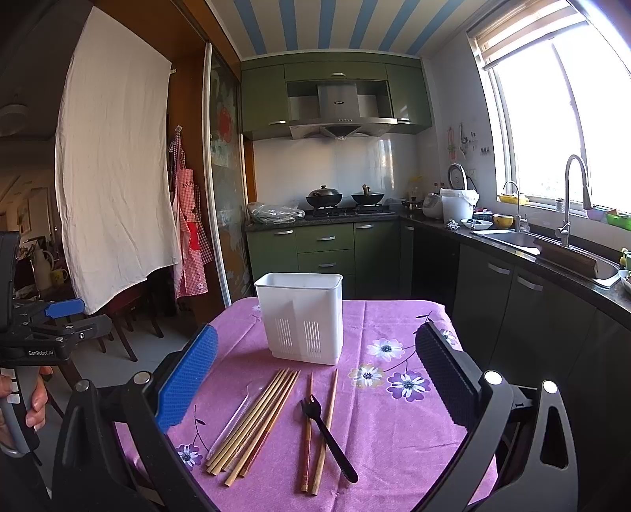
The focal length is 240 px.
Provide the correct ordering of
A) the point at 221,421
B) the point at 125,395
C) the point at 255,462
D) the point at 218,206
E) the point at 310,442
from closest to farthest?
1. the point at 125,395
2. the point at 255,462
3. the point at 310,442
4. the point at 221,421
5. the point at 218,206

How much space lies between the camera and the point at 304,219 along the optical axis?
2003mm

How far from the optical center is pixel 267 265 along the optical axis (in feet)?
6.620

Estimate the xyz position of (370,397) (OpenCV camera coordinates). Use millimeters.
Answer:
(88, 212, 322)

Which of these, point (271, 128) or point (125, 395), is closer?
point (125, 395)

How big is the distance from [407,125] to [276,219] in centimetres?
149.6

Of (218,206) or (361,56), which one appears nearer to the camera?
(218,206)

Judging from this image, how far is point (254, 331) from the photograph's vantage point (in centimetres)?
54.2

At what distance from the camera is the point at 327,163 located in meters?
2.288

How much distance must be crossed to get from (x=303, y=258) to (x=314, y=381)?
1636 mm

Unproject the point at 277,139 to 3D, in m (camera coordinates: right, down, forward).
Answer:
(-0.369, -1.224, 2.230)

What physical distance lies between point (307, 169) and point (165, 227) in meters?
1.515

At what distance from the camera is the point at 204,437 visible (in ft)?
0.826

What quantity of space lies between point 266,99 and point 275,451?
7.511ft

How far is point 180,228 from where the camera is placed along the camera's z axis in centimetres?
127.1

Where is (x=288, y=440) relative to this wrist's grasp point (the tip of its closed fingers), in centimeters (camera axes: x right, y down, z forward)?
(-3.5, 20.5, 12.9)

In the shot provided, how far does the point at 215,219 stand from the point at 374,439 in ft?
4.422

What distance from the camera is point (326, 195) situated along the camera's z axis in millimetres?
2013

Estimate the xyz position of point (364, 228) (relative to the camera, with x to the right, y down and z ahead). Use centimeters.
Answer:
(41.1, -25.6, 192.0)

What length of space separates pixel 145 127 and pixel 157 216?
549 millimetres

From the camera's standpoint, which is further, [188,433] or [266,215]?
[266,215]

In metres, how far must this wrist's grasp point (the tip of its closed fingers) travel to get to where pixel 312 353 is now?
0.310

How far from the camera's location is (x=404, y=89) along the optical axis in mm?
1730

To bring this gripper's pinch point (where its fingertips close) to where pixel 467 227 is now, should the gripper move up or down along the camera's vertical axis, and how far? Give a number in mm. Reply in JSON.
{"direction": "up", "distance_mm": 219}

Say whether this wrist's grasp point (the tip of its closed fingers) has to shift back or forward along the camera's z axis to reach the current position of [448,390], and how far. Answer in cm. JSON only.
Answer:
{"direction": "back", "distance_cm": 5.7}

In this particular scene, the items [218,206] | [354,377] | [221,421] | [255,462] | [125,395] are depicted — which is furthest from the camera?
[218,206]

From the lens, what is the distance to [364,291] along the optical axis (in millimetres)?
2091
